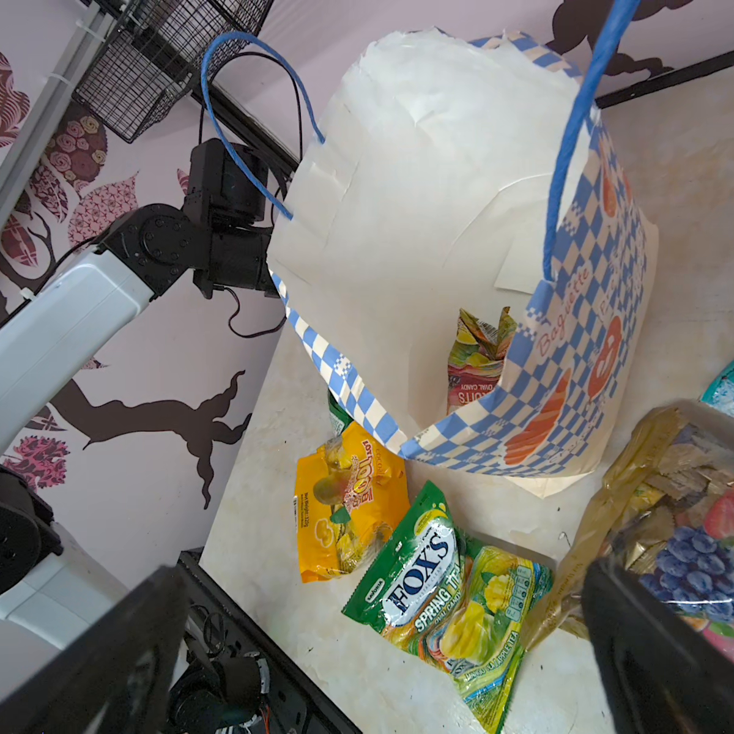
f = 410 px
How far does the arm still need to advance before the fingertips are even with the fruit-candy packet at 353,482?
Options: 112 centimeters | 57 centimeters | 15 centimeters | 29 centimeters
29 centimeters
Forward distance along the tool axis, fingertips to the green packet at 446,594?
Options: 38 centimeters | 9 centimeters | 19 centimeters
19 centimeters
the depth at the blue-and-white checked paper bag at 410,238?
Options: 28 centimeters | 46 centimeters
46 centimeters
To center the green packet at 446,594 on the gripper's axis, what sideways and vertical motion is required?
Options: 6 centimeters right, then 27 centimeters up | 6 centimeters right, then 27 centimeters down | 6 centimeters left, then 27 centimeters up | 6 centimeters left, then 27 centimeters down
6 centimeters right, then 27 centimeters down
